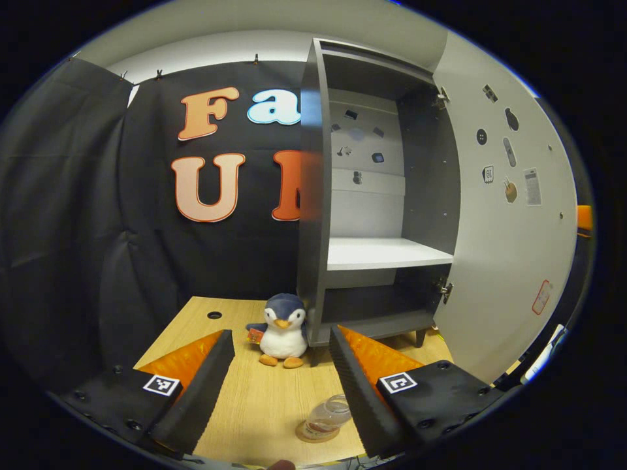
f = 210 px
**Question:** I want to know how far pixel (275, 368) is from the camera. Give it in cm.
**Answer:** 44.1cm

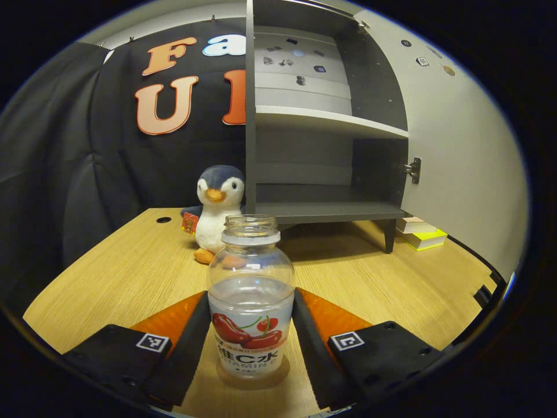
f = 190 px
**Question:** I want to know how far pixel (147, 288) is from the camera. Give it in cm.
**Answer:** 25.5cm

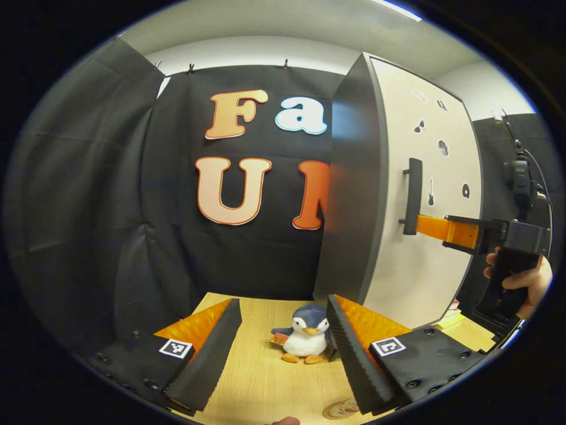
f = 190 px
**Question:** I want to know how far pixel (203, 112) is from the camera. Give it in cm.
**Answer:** 73.3cm

